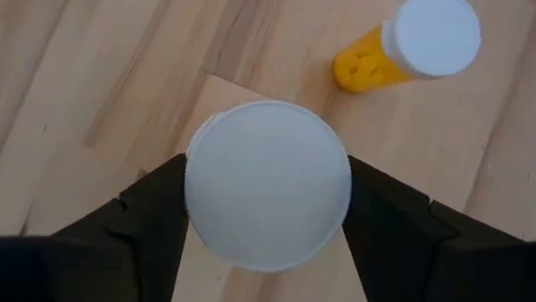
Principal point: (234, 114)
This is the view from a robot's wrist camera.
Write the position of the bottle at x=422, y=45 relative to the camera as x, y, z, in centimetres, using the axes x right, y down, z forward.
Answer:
(5.8, -2.1, 10.6)
